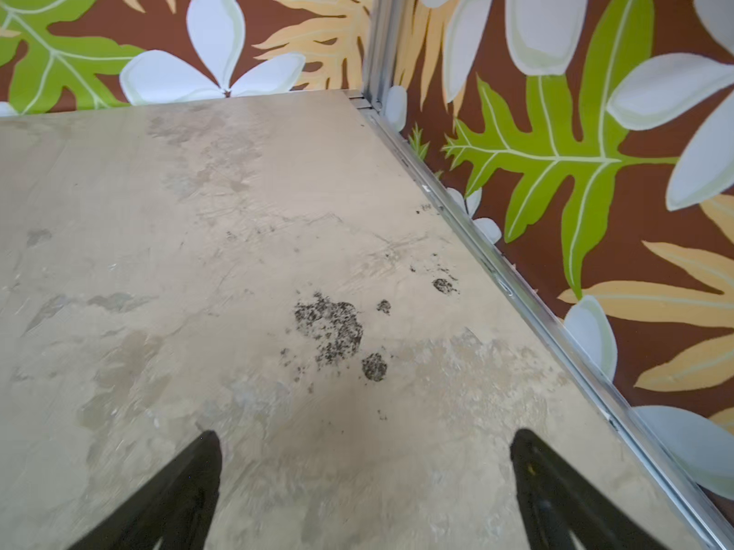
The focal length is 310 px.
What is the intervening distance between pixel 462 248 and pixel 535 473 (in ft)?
0.768

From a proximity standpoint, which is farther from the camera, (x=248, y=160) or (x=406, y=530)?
(x=248, y=160)

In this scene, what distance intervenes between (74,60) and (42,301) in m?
0.282

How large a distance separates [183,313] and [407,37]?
1.419 ft

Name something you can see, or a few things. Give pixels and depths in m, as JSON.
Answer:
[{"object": "side rail", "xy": [544, 319], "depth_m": 0.309}]

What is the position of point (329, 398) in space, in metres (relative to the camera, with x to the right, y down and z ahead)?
(-0.025, 0.076, 0.205)

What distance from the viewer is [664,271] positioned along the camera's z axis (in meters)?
0.235

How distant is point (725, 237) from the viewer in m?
0.203

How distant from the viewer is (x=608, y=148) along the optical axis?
247 millimetres

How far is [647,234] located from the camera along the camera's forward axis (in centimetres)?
23.9

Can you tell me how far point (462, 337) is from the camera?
0.809 ft

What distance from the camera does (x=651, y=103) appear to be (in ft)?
0.713

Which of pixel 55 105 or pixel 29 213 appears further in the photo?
pixel 55 105

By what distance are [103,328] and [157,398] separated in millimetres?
65

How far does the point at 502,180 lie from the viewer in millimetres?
342

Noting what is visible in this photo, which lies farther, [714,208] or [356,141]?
[356,141]

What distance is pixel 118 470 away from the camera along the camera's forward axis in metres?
0.166

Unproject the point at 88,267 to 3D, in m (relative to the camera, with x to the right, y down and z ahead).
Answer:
(-0.210, -0.005, 0.231)
